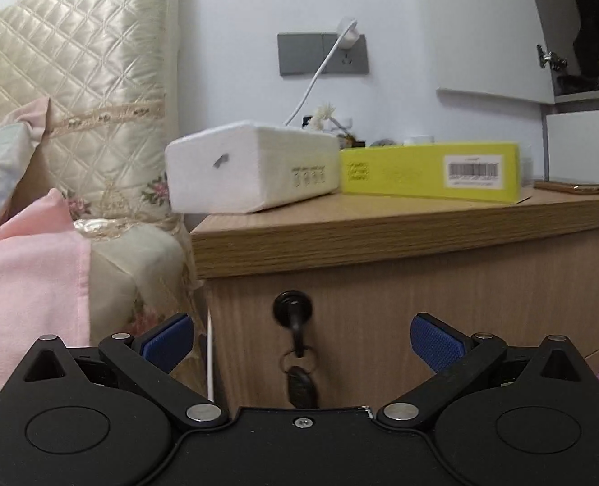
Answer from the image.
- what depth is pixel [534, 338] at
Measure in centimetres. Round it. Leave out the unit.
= 22
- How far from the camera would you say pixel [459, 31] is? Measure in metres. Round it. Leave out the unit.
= 0.56
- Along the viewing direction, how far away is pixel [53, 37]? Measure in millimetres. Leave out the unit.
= 377
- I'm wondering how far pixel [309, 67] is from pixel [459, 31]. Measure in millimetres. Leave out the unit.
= 350
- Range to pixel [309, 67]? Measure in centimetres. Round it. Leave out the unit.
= 57
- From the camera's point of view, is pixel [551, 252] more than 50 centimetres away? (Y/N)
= N
